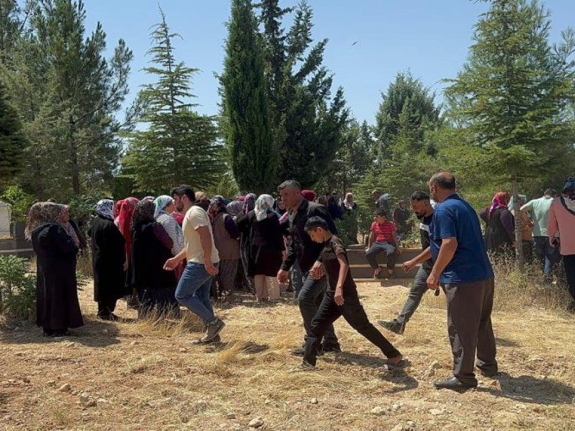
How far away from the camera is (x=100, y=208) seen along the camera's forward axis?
27.1 feet

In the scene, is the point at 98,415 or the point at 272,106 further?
the point at 272,106

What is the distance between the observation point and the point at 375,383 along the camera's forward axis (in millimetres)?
5398

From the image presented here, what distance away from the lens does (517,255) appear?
989cm

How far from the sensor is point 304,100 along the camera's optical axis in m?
24.1

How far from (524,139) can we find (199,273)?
5.67 meters

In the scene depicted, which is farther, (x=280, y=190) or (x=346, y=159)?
(x=346, y=159)

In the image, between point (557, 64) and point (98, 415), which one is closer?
point (98, 415)

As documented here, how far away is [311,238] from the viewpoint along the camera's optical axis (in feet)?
19.1

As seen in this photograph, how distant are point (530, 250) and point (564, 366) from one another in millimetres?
4809

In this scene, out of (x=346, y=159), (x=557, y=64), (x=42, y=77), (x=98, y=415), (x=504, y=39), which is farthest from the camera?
(x=346, y=159)

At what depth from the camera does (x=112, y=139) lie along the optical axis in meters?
25.4

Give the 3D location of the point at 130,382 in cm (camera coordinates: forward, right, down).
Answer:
(548, -134, 143)

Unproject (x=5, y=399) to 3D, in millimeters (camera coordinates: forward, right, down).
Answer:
(5051, -2215, 1442)

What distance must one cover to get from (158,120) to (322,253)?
12683mm

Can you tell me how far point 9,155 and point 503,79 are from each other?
7085mm

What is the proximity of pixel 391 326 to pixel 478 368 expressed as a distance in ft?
5.32

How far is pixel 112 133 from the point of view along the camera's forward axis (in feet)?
83.2

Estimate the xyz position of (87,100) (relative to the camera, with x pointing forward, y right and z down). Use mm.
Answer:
(25400, -7893, -4550)

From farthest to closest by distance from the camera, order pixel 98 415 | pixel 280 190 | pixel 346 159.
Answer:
pixel 346 159 → pixel 280 190 → pixel 98 415

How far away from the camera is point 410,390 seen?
17.0ft

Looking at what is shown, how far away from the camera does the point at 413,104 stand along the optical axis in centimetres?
3329

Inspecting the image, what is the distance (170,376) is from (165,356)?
25.3 inches
